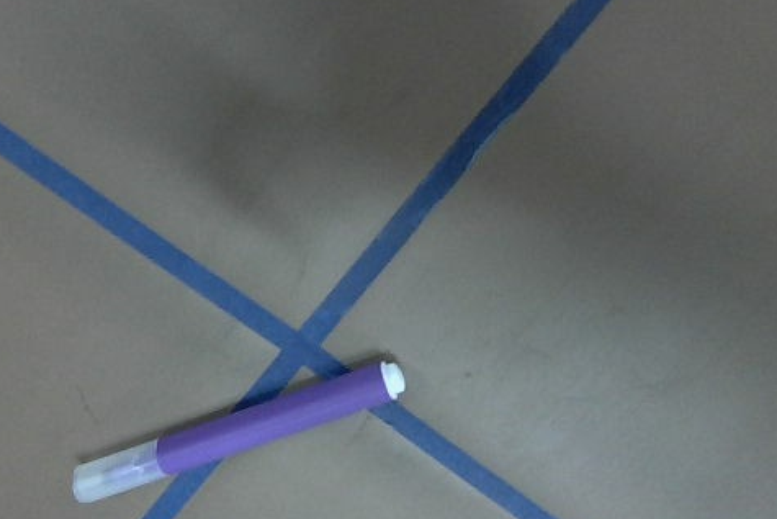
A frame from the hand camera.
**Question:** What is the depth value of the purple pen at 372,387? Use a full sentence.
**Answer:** The purple pen at 372,387 appears at a camera distance of 28.0 centimeters.

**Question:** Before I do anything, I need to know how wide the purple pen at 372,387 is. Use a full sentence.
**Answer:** The breadth of the purple pen at 372,387 is about 1.5 centimeters.

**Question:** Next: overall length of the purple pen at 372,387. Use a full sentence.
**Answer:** The longest measurement of the purple pen at 372,387 is around 13.7 centimeters.

